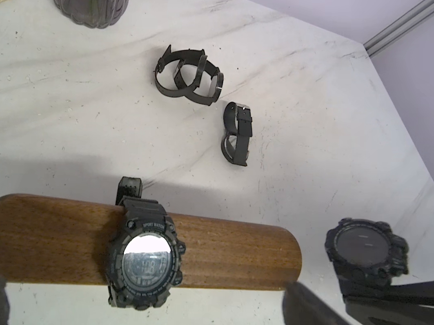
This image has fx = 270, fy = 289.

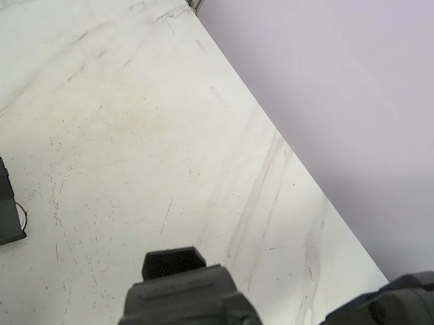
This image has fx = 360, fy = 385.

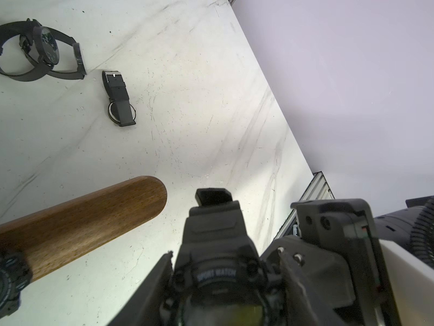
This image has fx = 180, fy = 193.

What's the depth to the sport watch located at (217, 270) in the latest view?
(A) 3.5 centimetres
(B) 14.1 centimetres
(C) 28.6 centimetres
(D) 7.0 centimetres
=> (D) 7.0 centimetres
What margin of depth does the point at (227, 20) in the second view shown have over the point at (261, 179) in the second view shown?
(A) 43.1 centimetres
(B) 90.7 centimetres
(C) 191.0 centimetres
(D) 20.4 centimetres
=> (D) 20.4 centimetres
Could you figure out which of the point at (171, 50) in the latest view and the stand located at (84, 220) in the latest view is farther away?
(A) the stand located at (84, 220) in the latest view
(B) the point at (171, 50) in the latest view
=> (B) the point at (171, 50) in the latest view
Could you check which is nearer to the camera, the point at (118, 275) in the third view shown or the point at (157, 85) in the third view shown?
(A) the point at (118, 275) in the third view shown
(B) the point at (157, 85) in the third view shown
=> (A) the point at (118, 275) in the third view shown
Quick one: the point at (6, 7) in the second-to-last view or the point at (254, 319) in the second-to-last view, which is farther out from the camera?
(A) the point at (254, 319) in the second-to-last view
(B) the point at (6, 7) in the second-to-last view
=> (B) the point at (6, 7) in the second-to-last view
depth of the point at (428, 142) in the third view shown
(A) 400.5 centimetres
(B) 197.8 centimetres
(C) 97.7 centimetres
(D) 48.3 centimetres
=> (D) 48.3 centimetres
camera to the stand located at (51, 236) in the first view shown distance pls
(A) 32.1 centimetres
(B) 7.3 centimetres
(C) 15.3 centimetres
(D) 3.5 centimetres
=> (C) 15.3 centimetres
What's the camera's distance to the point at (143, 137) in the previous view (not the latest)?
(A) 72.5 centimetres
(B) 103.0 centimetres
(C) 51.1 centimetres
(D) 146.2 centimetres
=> (C) 51.1 centimetres
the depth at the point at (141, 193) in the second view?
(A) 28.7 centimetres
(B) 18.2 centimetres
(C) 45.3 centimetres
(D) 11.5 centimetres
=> (C) 45.3 centimetres
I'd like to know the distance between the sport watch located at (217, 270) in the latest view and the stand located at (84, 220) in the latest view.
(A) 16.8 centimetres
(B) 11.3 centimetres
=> (A) 16.8 centimetres
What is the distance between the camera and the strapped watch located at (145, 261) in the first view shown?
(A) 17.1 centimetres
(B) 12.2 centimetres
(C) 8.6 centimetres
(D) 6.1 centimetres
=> (A) 17.1 centimetres
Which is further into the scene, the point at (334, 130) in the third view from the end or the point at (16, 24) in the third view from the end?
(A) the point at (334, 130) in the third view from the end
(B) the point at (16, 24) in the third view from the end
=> (A) the point at (334, 130) in the third view from the end
